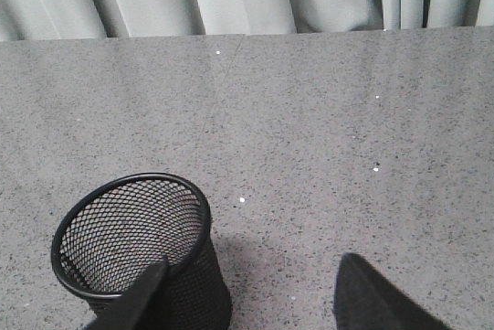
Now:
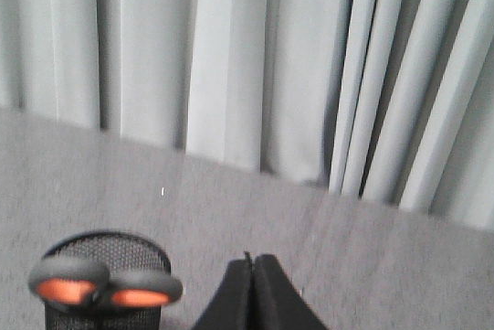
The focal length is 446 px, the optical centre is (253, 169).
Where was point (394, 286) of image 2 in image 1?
[490, 128]
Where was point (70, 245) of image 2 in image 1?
[87, 207]
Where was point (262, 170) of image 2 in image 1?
[299, 26]
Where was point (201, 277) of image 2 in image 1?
[256, 180]
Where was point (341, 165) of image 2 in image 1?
out of view
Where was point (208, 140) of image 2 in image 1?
[226, 10]
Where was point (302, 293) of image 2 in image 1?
[378, 168]
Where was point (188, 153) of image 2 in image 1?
[208, 33]
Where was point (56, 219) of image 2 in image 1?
[87, 155]
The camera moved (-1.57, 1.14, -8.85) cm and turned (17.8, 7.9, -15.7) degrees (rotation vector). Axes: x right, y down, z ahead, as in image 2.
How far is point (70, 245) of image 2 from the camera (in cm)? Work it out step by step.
Same point in image 1: (87, 207)
Lens distortion: small
With the camera's turn undone = (87, 207) rotated by (-17.8, -7.9, 15.7) degrees = (-26, 297)
Disparity in x = -26 - 70 = -96 px
Pixels from centre = -26 - 253 = -279 px
Depth = (focal length * move right - pixels from centre * move ahead) / disparity = (446 * (-1.57) - (-279) * (-8.85)) / (-96) = (-700.22 - 2469.15) / (-96) = -3169.37 / (-96) = 33.0 cm
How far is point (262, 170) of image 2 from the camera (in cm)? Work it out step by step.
Same point in image 1: (299, 26)
Lens distortion: small
With the camera's turn undone = (299, 26) rotated by (-17.8, -7.9, 15.7) degrees = (254, 177)
Disparity in x = 254 - 262 = -8 px, too small to triangulate
Depth by eye ~ 78.1 cm
